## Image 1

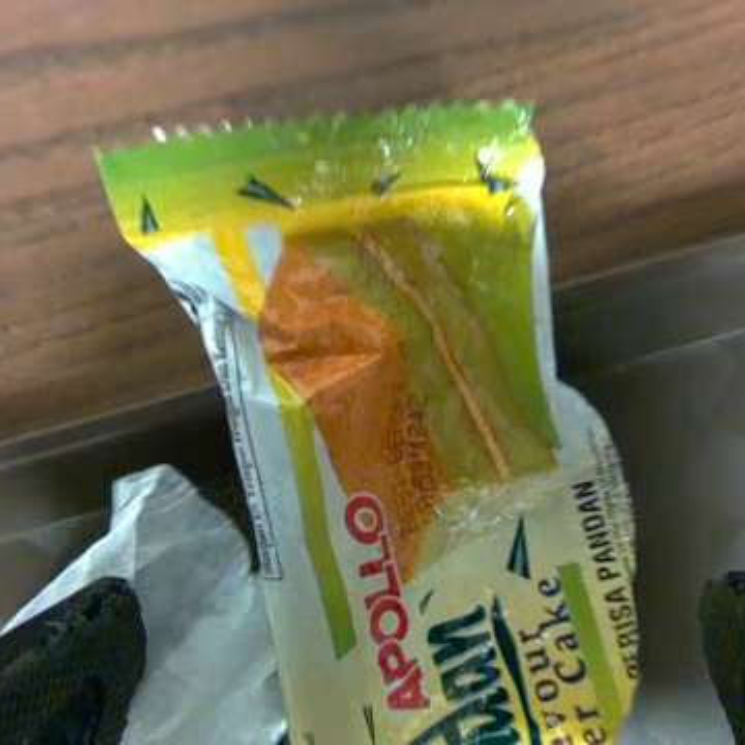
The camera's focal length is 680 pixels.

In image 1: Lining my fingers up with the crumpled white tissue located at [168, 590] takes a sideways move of three centimetres left.
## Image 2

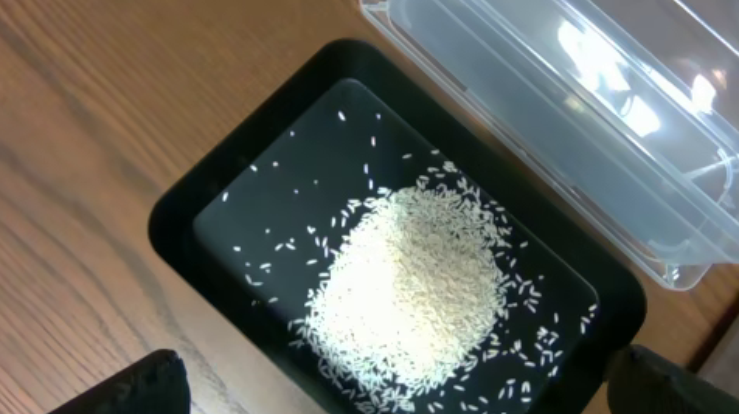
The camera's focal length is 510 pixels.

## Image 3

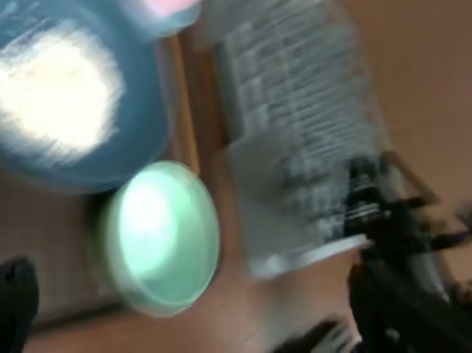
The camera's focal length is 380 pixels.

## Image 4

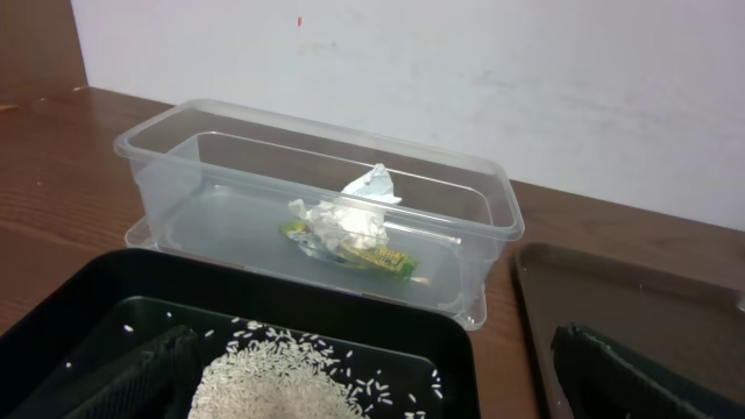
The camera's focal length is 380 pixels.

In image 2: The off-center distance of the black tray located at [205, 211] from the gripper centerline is twelve centimetres left.
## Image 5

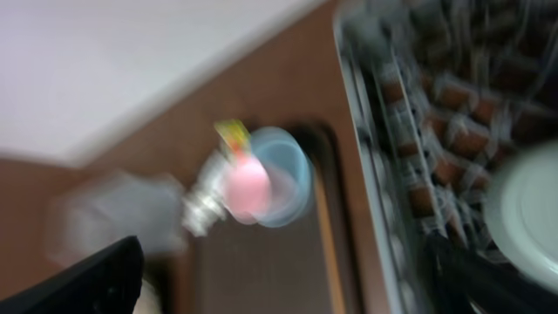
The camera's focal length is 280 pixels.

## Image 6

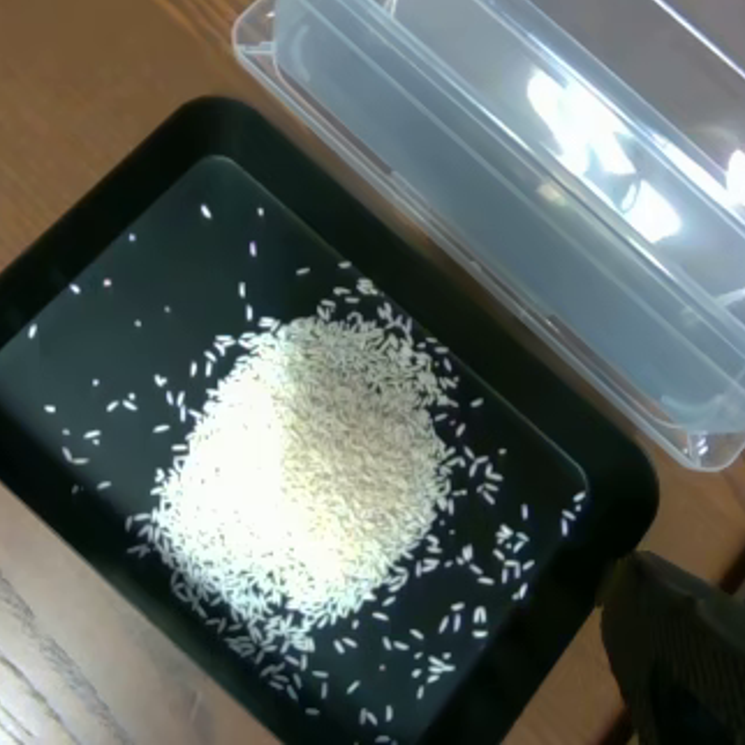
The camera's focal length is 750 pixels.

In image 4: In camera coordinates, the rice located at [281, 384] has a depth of twenty-five centimetres.
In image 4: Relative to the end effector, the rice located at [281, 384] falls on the left.
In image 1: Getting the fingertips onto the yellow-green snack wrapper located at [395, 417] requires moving zero centimetres left, three centimetres up and zero centimetres forward.
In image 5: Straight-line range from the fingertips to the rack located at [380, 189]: twenty centimetres.
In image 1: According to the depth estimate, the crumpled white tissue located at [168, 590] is nine centimetres from the camera.
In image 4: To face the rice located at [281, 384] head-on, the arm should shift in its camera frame down.
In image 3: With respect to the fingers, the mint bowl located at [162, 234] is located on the left.
